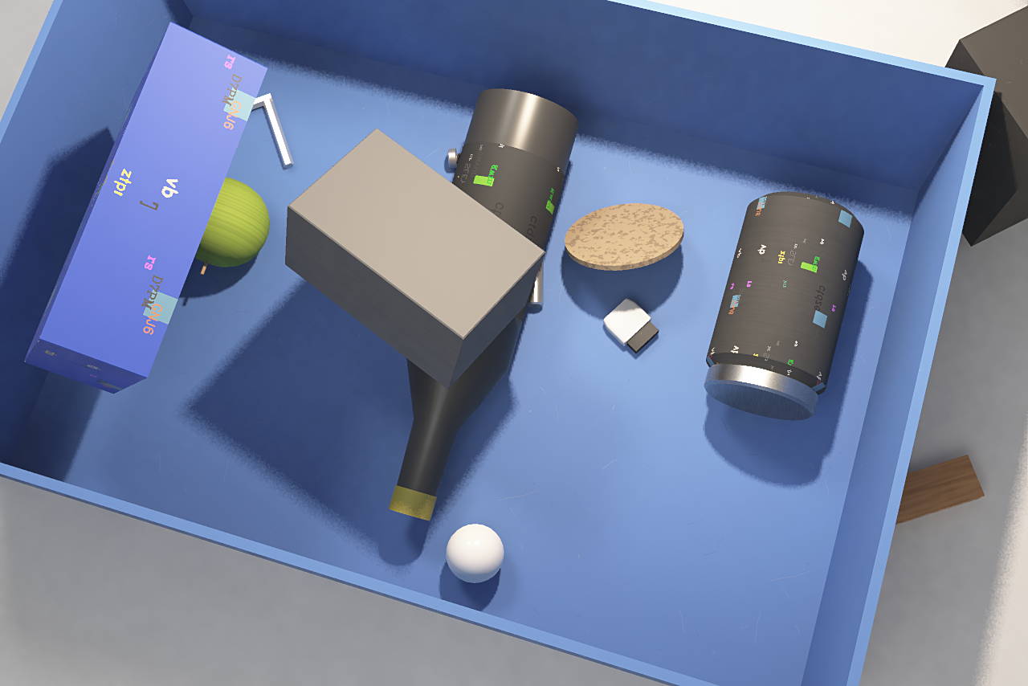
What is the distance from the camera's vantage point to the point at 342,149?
949mm

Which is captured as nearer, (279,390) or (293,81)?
(279,390)

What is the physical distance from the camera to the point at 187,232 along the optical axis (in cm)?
72.3

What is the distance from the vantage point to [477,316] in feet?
2.422

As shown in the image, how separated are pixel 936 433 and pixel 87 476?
612 millimetres

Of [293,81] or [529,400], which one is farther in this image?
[293,81]

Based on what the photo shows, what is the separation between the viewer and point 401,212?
764 millimetres

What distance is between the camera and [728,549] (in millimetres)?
844

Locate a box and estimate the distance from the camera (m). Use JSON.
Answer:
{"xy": [147, 214], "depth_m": 0.714}

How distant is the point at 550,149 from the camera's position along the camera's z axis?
849mm

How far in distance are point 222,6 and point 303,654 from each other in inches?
19.68

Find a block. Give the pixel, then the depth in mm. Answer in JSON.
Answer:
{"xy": [938, 488], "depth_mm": 831}

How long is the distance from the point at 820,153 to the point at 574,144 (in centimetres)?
18.3

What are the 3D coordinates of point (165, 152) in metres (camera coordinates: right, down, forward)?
(-0.207, -0.113, 0.722)

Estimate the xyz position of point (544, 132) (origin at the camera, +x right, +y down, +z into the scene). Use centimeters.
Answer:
(2.1, -14.6, 84.6)

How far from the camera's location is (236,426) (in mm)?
896

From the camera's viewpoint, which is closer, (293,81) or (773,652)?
(773,652)

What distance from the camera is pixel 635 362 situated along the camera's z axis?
2.903 ft

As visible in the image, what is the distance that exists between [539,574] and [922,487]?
0.883 feet
